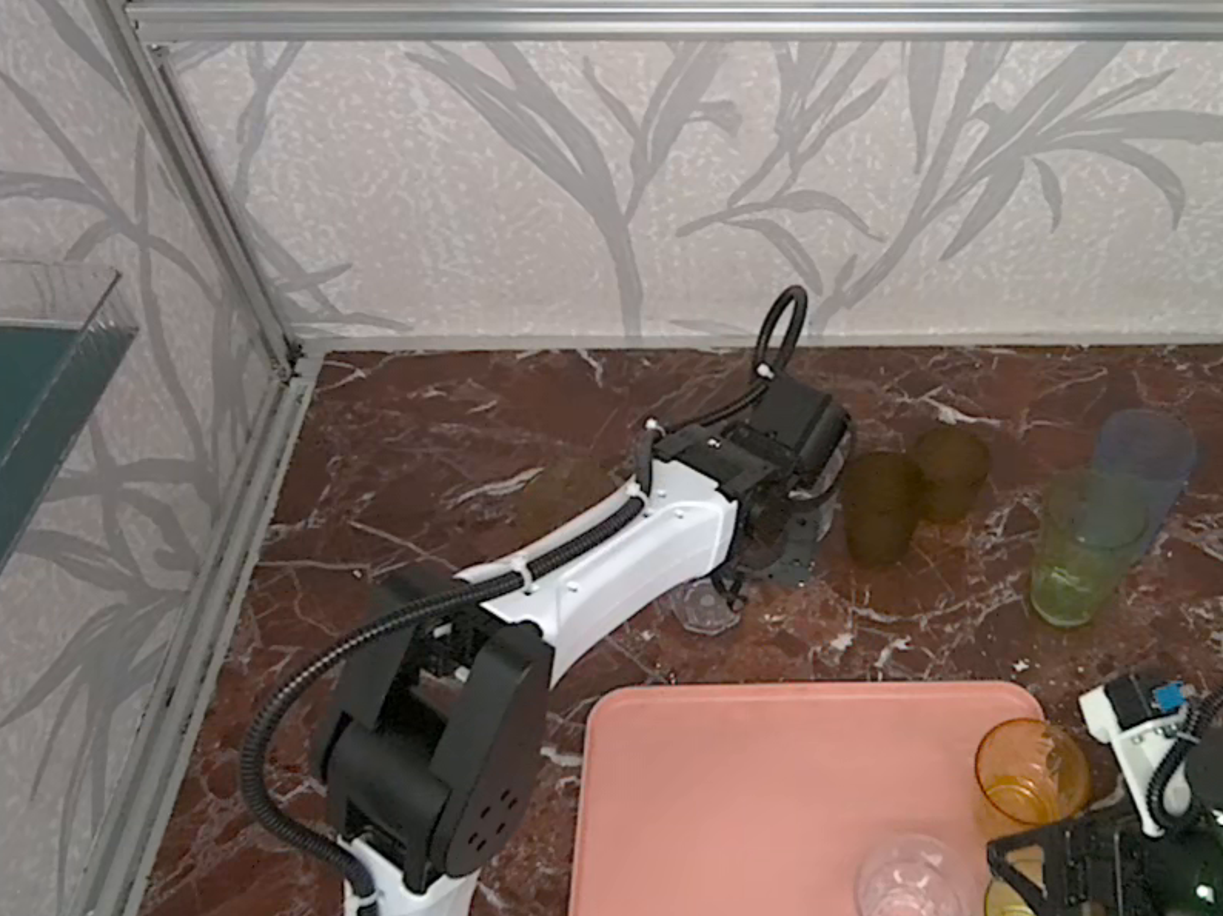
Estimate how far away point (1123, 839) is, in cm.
64.6
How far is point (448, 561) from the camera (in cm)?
106.3
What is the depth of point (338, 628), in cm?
102.1
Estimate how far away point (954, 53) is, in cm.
102.6
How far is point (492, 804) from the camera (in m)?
0.53
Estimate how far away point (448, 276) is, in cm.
121.7
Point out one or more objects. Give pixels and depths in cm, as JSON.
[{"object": "pink plastic tray", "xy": [710, 889], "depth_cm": 85.6}, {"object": "blue frosted plastic cup", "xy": [1143, 462], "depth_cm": 100.7}, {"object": "tall green glass", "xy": [1086, 533], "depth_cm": 94.0}]
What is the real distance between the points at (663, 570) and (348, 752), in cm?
18.8
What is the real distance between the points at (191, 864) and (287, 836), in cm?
45.5
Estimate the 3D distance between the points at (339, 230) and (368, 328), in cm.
13.5
